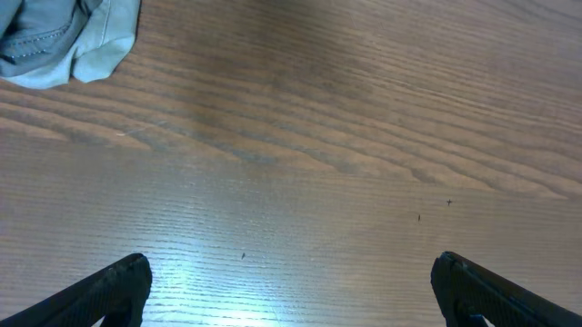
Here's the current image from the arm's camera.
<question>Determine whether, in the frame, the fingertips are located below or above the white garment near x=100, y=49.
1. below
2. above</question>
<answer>1</answer>
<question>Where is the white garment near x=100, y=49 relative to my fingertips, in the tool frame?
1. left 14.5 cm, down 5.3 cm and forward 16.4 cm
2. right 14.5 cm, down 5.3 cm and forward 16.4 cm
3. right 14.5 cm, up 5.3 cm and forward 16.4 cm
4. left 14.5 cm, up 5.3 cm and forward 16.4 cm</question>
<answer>4</answer>
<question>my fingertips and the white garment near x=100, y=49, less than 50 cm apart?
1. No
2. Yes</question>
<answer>2</answer>
